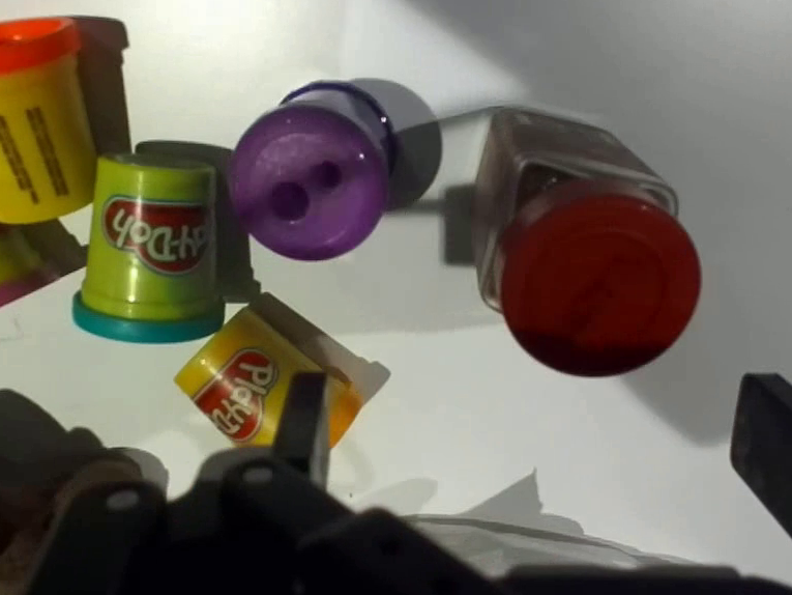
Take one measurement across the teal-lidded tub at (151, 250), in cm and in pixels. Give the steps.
True size: about 4.0 cm
Edge pixels: (89, 237), (216, 259)
Size in the image = sqrt((216 - 89)^2 + (259 - 237)^2) = 129 px
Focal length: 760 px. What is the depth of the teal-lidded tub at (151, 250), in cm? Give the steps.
Depth = focal length * true size / size in the image = 760 * 4.0 / 129 = 23.6 cm
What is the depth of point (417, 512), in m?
0.33
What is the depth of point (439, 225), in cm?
27.7
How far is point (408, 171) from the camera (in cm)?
26.9
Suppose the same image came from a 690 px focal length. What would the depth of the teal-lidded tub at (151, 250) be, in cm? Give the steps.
Depth = focal length * true size / size in the image = 690 * 4.0 / 129 = 21.4 cm
